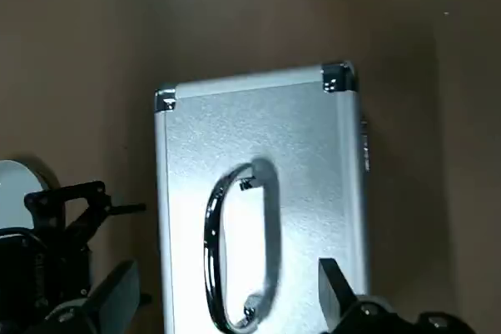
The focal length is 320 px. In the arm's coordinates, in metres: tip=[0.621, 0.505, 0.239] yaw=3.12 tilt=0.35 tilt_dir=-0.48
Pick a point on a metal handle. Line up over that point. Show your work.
Metal handle: at (248, 324)
Spot straight below the gripper: (269, 231)
Offset right in the picture ≈ -0.011 m
Offset up in the picture ≈ -0.061 m
Picture right, in the arm's axes = (cos(yaw), sin(yaw)) = (cos(3.12), sin(3.12)) = (-1.000, 0.022)
Picture up, in the arm's axes = (-sin(yaw), cos(yaw)) = (-0.022, -1.000)
Move = offset right × picture right + offset up × picture up = -0.011 × (-1.000, 0.022) + (-0.061) × (-0.022, -1.000) = (0.012, 0.061) m
New position = tip + move = (0.621, 0.505) + (0.012, 0.061) = (0.633, 0.566) m
Length of the move = √(0.012² + 0.061²) = 0.062 m
Already lined up (within 0.02 m)? 0.062 ≥ 0.02, so no
